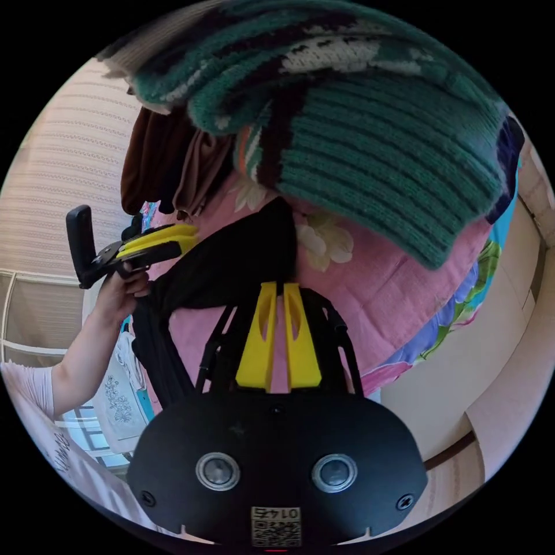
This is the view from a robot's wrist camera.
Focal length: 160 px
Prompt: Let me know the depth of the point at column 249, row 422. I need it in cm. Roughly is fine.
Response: 4 centimeters.

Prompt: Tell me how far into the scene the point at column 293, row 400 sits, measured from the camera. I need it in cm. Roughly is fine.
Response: 5 centimeters.

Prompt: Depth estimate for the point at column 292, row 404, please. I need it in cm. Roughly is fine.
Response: 5 centimeters.

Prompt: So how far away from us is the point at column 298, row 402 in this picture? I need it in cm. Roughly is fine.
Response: 5 centimeters.

